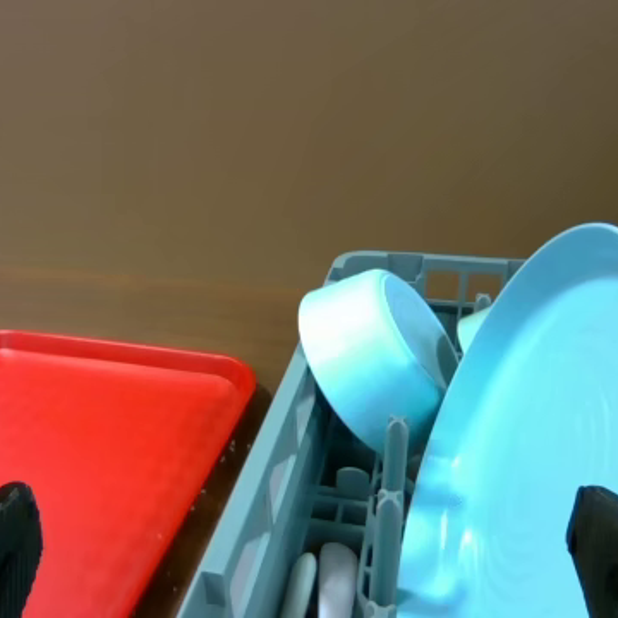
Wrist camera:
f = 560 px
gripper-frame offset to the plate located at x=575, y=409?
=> Right: 109mm; down: 60mm; forward: 117mm
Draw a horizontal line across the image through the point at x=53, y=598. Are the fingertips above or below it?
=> Above
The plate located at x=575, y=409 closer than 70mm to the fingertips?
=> No
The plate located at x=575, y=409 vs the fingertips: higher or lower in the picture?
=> Higher
